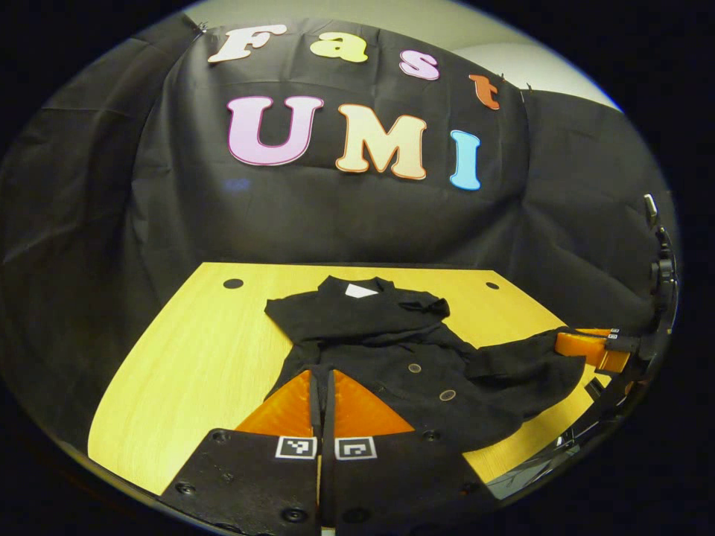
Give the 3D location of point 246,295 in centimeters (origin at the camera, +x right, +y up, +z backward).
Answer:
(-24.5, -6.9, -47.8)

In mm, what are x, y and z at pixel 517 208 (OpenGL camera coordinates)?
(783, 324, -918)

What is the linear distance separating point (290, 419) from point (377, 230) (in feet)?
2.47

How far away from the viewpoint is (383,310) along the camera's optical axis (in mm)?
430

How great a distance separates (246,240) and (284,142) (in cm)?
38.2

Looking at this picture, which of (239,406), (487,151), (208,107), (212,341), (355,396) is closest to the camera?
(355,396)

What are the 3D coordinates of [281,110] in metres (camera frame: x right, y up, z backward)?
(-0.219, 0.576, -0.568)

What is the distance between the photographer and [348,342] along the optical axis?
364mm

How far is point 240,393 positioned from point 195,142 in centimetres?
81.5

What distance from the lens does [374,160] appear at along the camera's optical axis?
2.299ft

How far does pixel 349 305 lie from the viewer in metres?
0.44

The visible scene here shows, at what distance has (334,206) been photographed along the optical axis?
0.73 meters

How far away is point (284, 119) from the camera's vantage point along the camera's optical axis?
584 millimetres

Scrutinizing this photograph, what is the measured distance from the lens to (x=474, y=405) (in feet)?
0.83

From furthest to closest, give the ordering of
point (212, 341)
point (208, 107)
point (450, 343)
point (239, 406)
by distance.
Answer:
point (208, 107) → point (450, 343) → point (212, 341) → point (239, 406)

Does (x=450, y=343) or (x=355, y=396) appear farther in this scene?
(x=450, y=343)

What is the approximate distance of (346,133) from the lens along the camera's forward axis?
0.65m

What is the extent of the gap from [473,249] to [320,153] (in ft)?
2.40

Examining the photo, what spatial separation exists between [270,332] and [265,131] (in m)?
0.67

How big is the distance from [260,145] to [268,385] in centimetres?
72.7

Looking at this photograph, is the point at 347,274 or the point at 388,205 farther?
the point at 388,205

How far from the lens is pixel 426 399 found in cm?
27.5
